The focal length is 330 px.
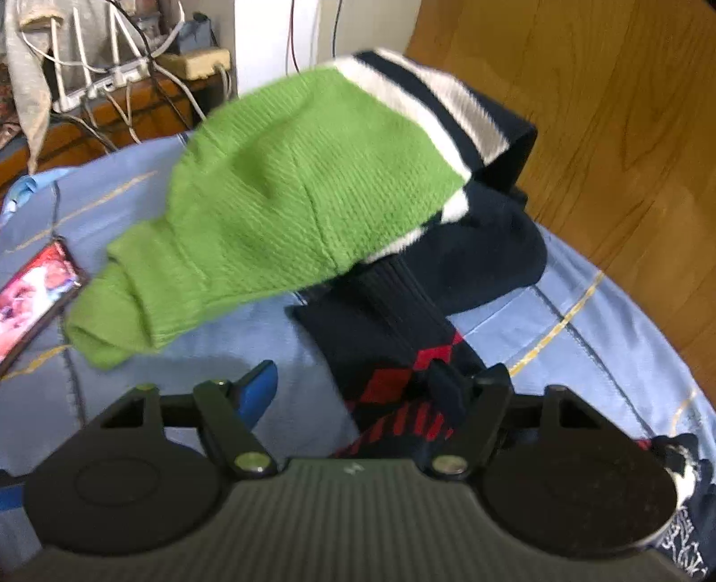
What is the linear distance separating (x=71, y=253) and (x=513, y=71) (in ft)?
1.52

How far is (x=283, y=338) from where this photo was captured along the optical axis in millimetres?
189

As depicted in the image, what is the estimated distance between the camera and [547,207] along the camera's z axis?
0.880 feet

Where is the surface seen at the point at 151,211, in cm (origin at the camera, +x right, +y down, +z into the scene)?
(-17.1, -8.0, 26.8)

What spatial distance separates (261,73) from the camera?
1.292 ft

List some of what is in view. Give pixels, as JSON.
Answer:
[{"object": "power strip", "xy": [195, 64]}]

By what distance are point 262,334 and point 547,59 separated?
347 millimetres

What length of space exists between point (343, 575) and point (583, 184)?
13.13 inches

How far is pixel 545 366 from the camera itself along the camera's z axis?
18.1cm

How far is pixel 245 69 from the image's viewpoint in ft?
1.24

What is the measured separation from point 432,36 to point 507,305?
0.33m

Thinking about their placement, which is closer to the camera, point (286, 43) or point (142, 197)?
point (142, 197)

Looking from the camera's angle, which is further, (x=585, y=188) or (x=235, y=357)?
(x=585, y=188)

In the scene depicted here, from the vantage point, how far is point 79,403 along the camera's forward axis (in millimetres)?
149

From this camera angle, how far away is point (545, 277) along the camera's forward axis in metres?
0.23

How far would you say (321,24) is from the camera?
0.37 m

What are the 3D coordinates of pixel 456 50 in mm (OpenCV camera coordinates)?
(138, -277, 276)

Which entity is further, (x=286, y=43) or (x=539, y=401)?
(x=286, y=43)
